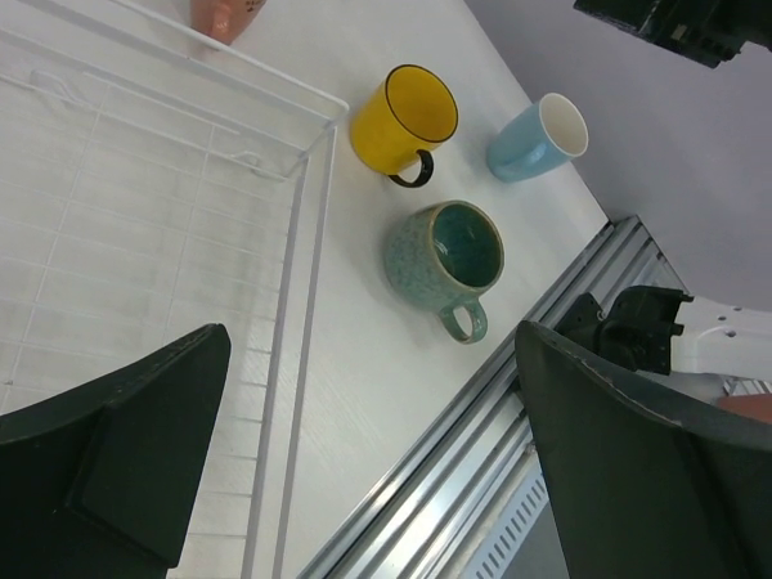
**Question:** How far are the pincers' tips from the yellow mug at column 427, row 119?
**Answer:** about 448 millimetres

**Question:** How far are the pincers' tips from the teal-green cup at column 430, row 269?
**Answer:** about 318 millimetres

